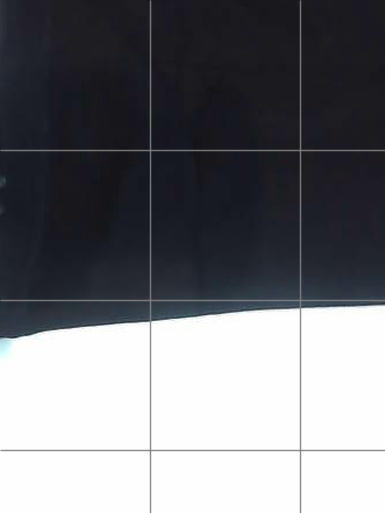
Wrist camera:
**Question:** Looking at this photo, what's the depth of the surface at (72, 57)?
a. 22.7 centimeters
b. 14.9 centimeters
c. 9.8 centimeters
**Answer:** a

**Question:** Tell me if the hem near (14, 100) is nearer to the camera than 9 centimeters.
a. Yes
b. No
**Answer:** b

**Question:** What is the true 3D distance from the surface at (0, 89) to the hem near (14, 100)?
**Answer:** 0.8 centimeters

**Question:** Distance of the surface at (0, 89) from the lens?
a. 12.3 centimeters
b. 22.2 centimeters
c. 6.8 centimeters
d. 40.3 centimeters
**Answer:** b

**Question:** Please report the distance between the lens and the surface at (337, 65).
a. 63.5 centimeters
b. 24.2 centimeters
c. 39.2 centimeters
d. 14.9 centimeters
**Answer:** b

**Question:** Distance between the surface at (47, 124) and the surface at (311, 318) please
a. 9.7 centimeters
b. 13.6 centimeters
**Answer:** b

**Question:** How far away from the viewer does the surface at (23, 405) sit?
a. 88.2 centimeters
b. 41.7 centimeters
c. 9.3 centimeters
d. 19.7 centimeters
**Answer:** d

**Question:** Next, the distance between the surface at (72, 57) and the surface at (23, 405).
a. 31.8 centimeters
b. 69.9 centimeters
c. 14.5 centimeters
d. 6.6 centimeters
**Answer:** c

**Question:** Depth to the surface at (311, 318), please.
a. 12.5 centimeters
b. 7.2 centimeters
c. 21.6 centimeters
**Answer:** c

